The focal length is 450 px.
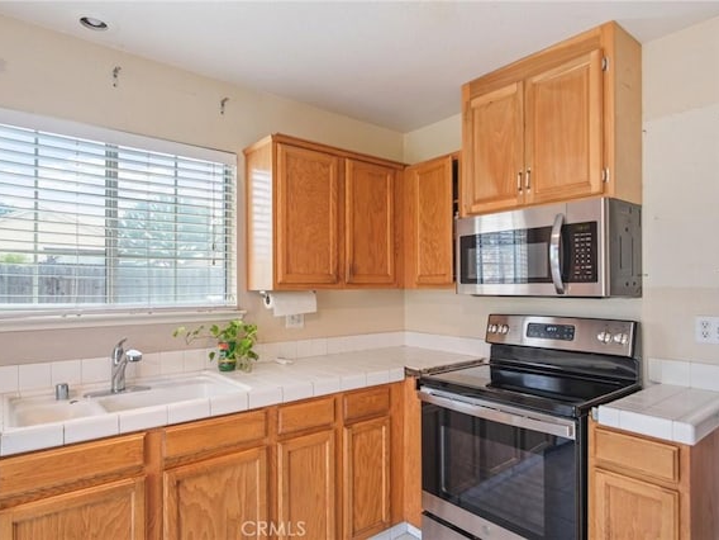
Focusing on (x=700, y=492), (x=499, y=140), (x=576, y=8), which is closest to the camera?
(x=700, y=492)

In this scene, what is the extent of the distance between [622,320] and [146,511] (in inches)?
81.5

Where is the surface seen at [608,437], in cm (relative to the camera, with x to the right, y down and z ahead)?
(86, 58, 155)

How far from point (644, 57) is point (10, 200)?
2.76 metres

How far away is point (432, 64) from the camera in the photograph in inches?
85.9

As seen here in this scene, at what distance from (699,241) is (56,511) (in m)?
2.52

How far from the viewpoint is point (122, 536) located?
151cm

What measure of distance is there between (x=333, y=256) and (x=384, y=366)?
0.65 meters

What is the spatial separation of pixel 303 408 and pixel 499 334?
3.79 feet

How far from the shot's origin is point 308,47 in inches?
79.6

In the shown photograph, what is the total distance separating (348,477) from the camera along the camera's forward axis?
6.92 feet

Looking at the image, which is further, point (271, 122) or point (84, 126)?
point (271, 122)

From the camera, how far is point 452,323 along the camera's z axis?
2865 millimetres

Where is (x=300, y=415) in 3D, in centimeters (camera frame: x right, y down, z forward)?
(-26, 63, 194)

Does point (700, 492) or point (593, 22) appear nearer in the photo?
point (700, 492)

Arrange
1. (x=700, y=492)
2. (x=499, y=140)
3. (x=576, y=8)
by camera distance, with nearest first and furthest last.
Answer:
(x=700, y=492) → (x=576, y=8) → (x=499, y=140)

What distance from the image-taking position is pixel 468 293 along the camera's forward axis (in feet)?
7.66

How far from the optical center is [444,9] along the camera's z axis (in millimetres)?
1741

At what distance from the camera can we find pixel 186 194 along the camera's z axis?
228 centimetres

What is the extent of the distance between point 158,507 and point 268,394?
539 mm

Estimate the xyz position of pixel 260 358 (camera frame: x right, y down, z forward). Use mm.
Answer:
(-549, 486, 2467)

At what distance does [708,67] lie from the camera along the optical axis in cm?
182

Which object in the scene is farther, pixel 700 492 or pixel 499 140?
pixel 499 140
